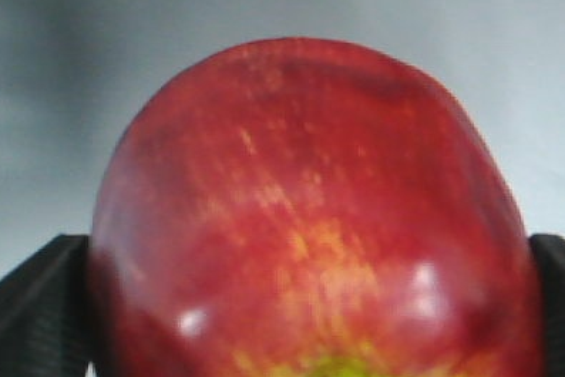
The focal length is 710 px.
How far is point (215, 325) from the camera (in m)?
0.088
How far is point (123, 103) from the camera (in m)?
0.269
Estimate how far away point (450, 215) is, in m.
0.095
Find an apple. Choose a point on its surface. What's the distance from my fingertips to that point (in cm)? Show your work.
Where the fingertips would meet: at (308, 288), depth ≈ 12.0 cm
Apple: at (313, 283), depth ≈ 8.8 cm
Ahead = object depth - fingertip depth = 8.8 - 12.0 = -3.2 cm
Right of the fingertips ≈ 0.1 cm
Down from the fingertips ≈ -0.9 cm
Straight-line distance = sqrt(ahead^2 + right^2 + down^2) = sqrt((-3.2)^2 + 0.1^2 + (-0.9)^2) = 3.3 cm
